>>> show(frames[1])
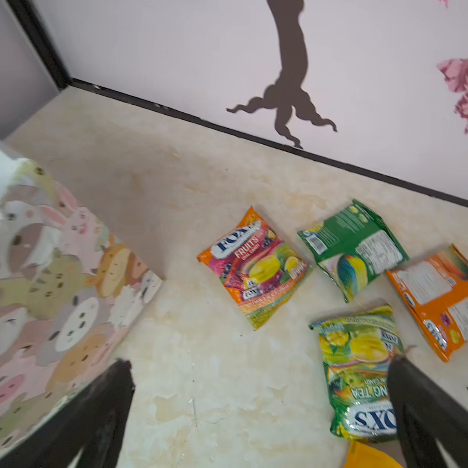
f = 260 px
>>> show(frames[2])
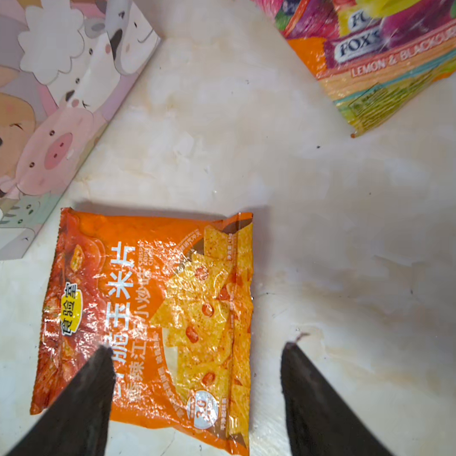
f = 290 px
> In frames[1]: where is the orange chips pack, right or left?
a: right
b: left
a
